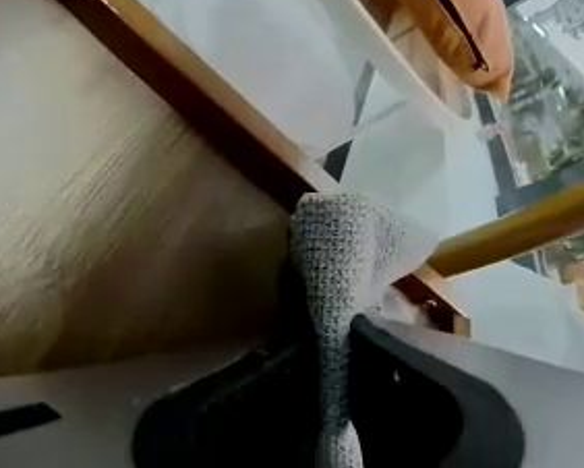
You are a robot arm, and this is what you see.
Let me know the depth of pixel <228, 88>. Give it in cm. 10 centimetres
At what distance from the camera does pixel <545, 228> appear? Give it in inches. 4 inches
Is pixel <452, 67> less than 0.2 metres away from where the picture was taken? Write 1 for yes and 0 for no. 0
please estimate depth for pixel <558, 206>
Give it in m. 0.11 metres
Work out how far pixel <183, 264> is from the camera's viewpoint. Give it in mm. 95 millimetres
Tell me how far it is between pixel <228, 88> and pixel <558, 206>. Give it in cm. 14 centimetres
